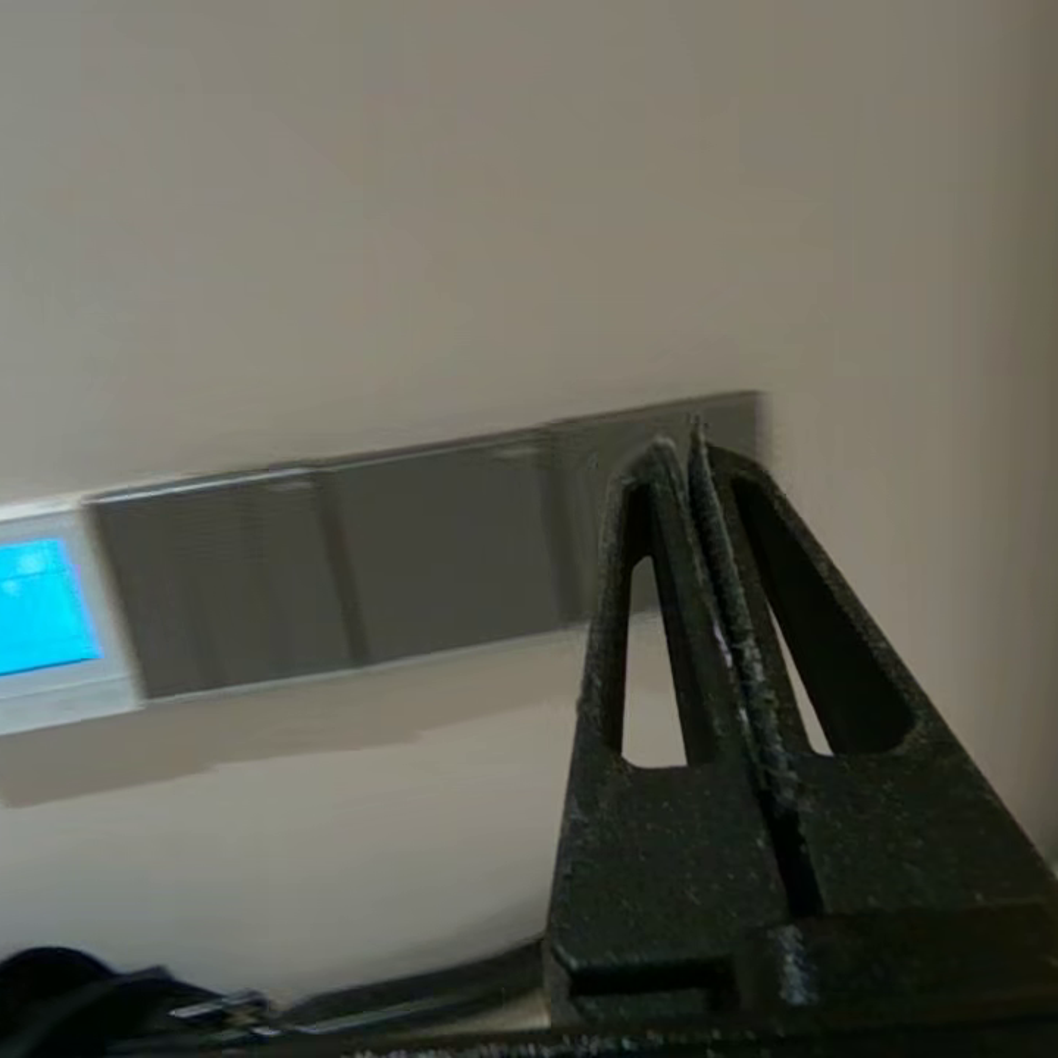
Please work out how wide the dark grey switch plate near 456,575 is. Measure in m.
0.077 m
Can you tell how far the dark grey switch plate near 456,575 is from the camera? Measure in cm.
36.4 cm
